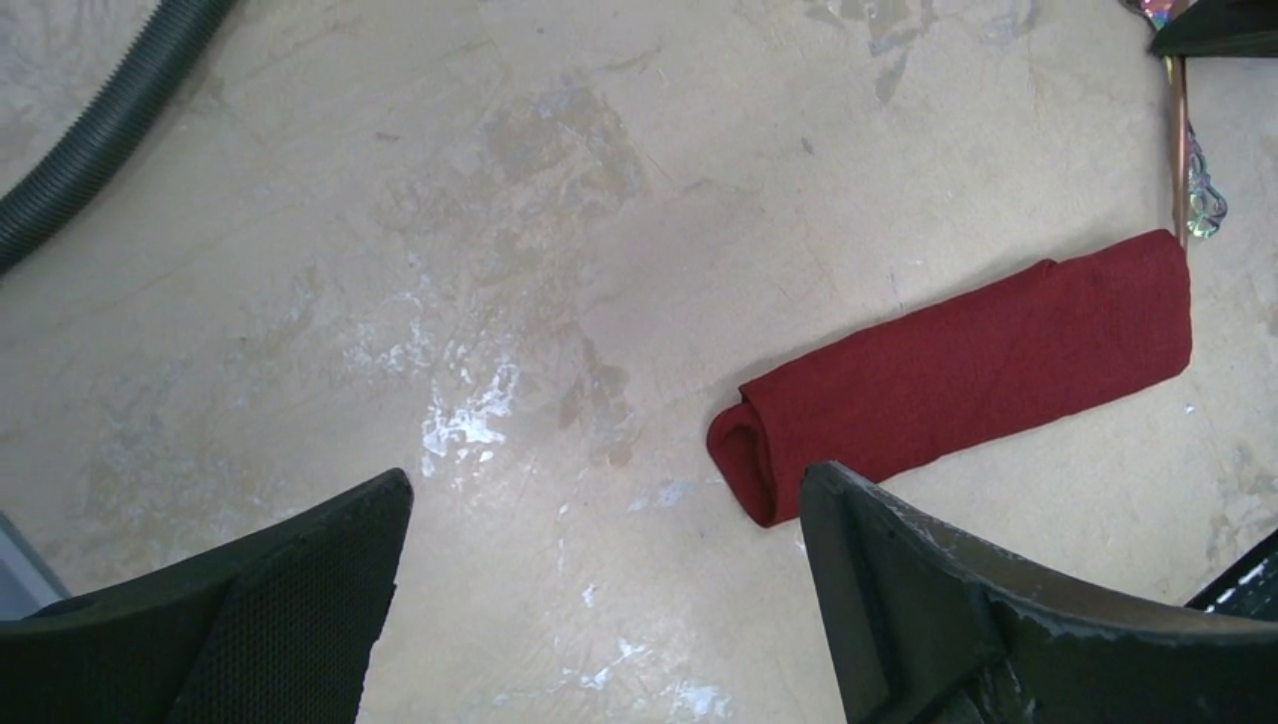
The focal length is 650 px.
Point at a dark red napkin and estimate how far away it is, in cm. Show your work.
Position in the image: (1063, 338)
Edges: (717, 463), (1188, 290)
Span in the image = sqrt((1188 - 717)^2 + (463 - 290)^2) = 502 px
True span: about 28.0 cm
Depth = focal length * true span / span in the image = 650 * 28.0 / 502 = 36.3 cm
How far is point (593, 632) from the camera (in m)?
0.369
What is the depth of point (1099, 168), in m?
0.393
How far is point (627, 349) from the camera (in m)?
0.369
